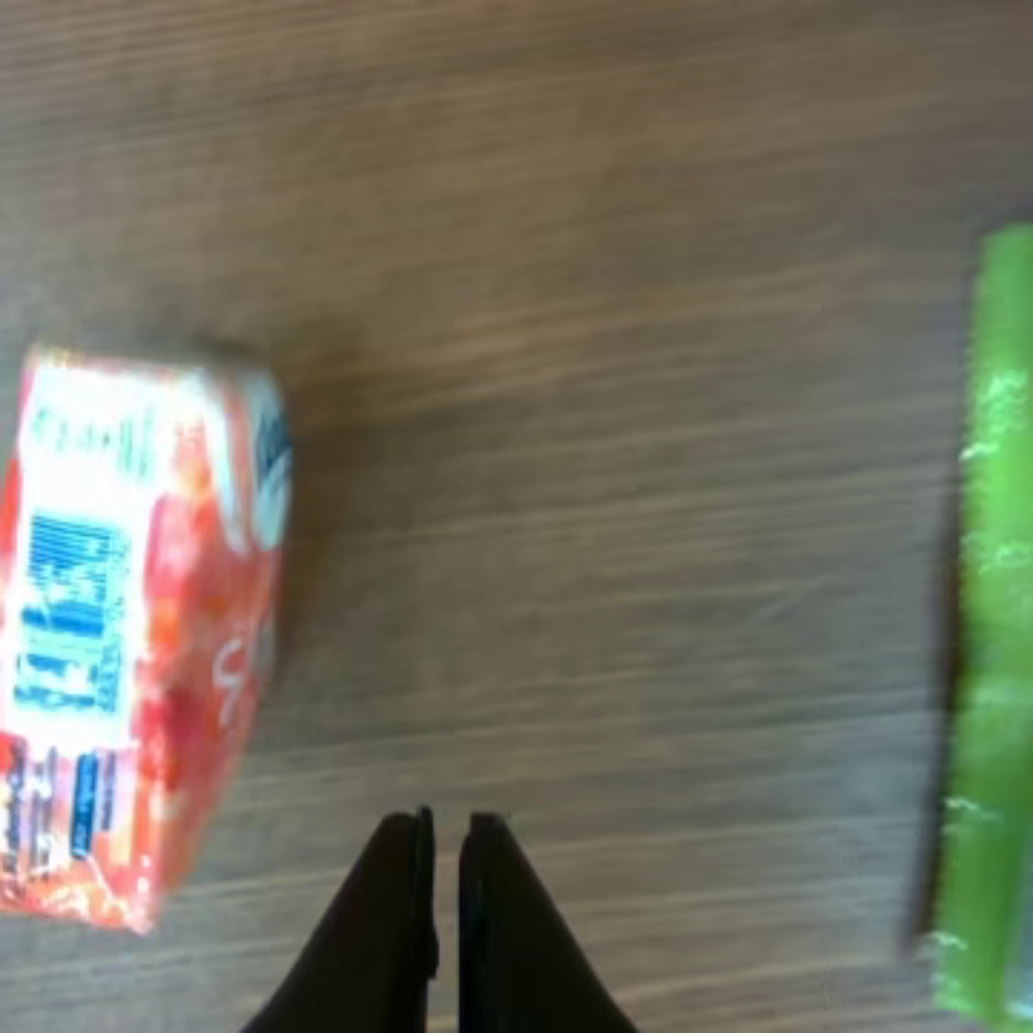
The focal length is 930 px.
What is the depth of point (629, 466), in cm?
16.3
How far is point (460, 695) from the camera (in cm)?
17.0
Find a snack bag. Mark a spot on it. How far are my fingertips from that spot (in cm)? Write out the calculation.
Where the fingertips would meet: at (442, 855), depth ~ 9.5 cm
Snack bag: at (144, 503), depth ~ 10.8 cm
Forward = object depth - fingertip depth = 10.8 - 9.5 = 1.3 cm
Right of the fingertips ~ -3.5 cm
Down from the fingertips ~ -3.6 cm
Distance = sqrt(forward**2 + right**2 + down**2) = sqrt(1.3**2 + (-3.5)**2 + (-3.6)**2) = 5.2 cm
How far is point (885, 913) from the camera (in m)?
0.179
